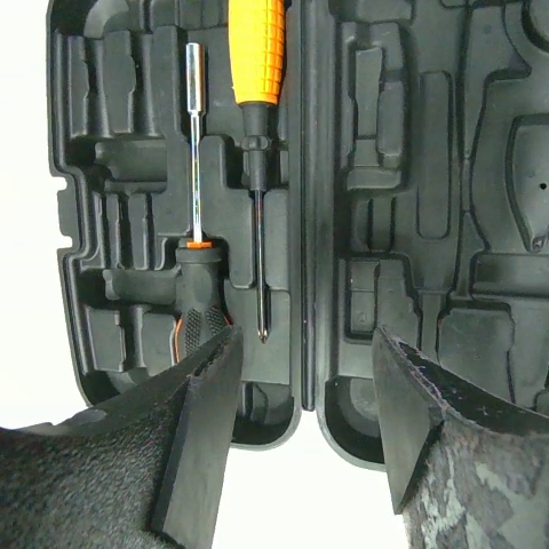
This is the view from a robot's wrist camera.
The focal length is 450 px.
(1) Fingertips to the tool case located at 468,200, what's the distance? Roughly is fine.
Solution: 0.11 m
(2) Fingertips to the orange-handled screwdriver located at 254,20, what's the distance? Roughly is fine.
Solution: 0.15 m
